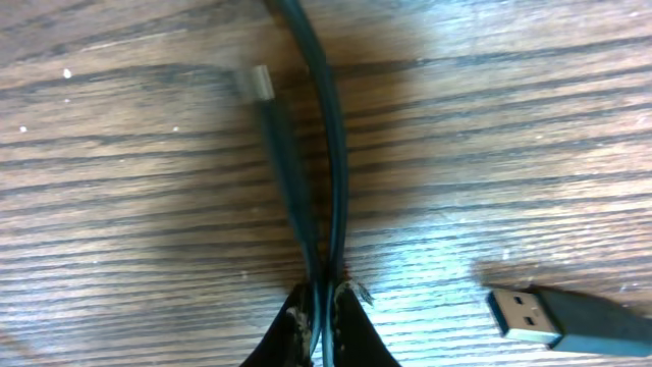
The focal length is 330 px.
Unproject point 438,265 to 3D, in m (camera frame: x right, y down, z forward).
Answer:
(0.030, 0.022, 0.089)

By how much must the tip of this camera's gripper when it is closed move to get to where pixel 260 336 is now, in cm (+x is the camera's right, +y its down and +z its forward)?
(-2.0, 1.3, 0.6)

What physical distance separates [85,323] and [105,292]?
16mm

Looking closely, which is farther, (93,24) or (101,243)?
(101,243)

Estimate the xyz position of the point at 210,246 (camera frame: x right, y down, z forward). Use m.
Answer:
(-0.032, 0.017, 0.090)

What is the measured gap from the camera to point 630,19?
0.07 meters

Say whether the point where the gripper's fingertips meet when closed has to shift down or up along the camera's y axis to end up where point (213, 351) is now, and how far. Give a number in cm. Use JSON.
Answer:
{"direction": "down", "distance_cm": 1.9}

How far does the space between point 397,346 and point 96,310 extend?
93 mm

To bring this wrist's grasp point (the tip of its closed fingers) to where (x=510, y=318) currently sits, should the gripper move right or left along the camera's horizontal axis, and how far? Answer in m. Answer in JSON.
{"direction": "right", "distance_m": 0.048}

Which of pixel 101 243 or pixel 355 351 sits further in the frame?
pixel 101 243

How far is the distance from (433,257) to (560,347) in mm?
37

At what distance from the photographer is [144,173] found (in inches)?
3.25

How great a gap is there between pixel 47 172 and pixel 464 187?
0.10 meters

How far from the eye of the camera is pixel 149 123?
3.06 inches

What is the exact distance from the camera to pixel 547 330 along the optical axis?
0.08m

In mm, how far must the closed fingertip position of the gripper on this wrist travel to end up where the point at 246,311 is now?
24

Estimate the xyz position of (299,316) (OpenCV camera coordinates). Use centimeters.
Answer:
(-0.6, 2.9, 7.2)

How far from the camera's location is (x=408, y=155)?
0.08 metres

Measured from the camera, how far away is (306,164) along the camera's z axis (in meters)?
0.08

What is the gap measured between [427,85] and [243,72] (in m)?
0.04

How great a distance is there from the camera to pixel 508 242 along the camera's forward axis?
8.6 centimetres

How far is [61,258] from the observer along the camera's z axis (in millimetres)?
93

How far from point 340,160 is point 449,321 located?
0.06 metres

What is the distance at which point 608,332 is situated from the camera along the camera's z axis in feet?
0.27
